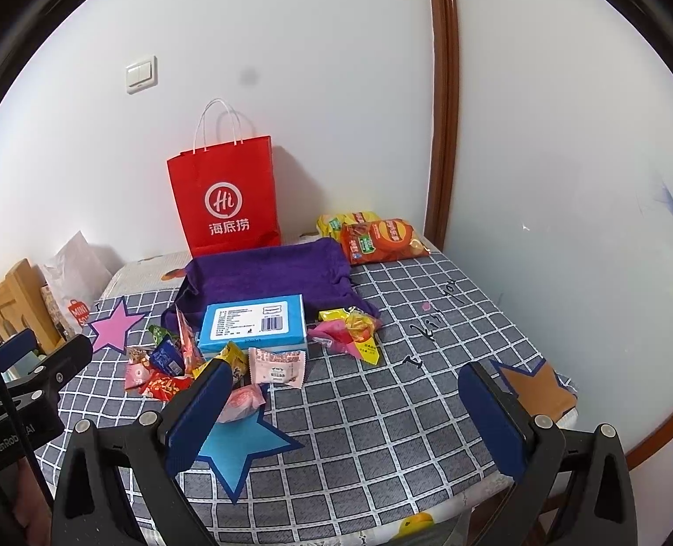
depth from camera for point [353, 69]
0.539 m.
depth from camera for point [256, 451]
0.253 m.
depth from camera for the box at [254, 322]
0.363 m.
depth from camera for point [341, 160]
0.672 m.
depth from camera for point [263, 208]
0.567 m.
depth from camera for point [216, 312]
0.381 m.
